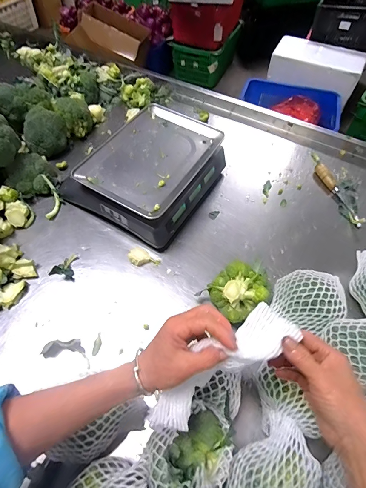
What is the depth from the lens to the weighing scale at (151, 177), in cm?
75.7
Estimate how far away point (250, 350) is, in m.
0.323
